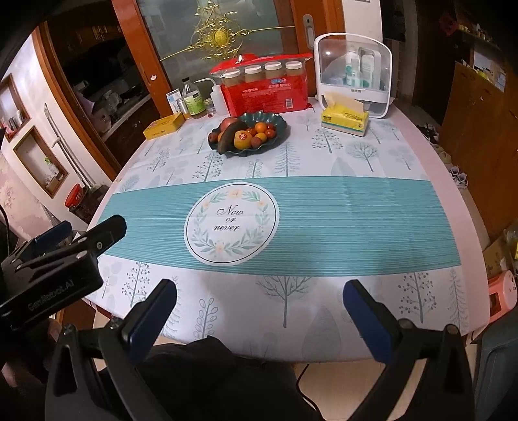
Query: Determine the physical width of the sticker @ [232, 222]. Answer in mm. Answer in a sentence.
Result: The sticker @ [232, 222] is approximately 206 millimeters in width.
Query: I want to know how far the sticker @ [232, 222] is from the camera. Answer in mm. Answer in a sentence.
Result: The distance from the camera to the sticker @ [232, 222] comes out to 396 millimeters.
